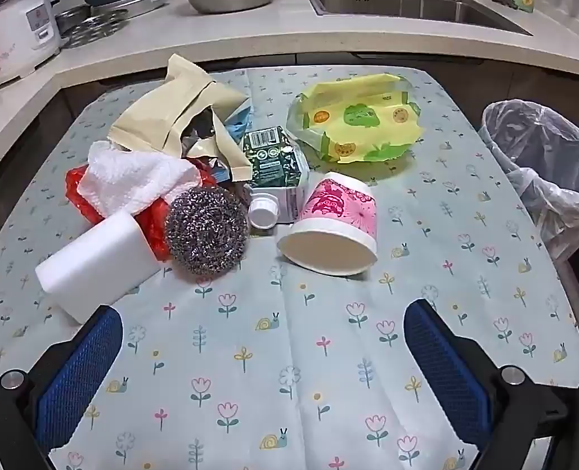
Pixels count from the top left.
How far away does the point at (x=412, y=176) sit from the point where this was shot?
About 37.7 cm
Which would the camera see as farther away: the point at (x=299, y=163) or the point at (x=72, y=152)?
The point at (x=72, y=152)
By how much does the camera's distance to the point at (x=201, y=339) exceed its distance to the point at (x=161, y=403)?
About 3.6 cm
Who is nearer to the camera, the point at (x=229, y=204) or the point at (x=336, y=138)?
The point at (x=229, y=204)
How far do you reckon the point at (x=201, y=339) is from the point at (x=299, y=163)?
About 20.5 cm
